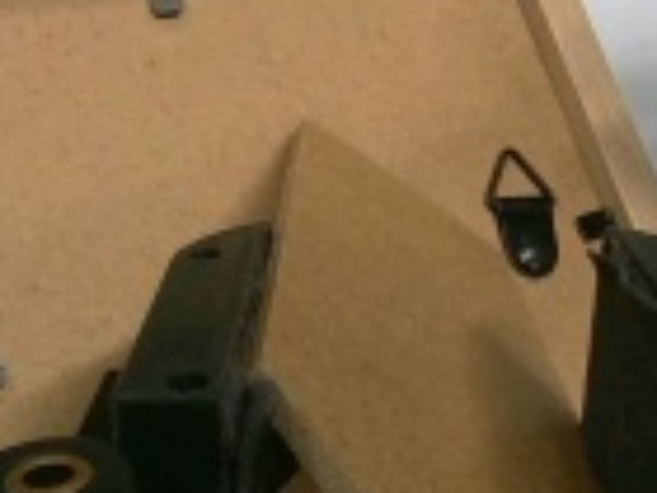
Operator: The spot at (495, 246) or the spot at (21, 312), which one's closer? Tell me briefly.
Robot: The spot at (21, 312) sits closer.
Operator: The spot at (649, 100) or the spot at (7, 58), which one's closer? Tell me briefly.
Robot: The spot at (7, 58) sits closer.
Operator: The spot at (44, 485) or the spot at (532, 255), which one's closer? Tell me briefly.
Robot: The spot at (44, 485) sits closer.
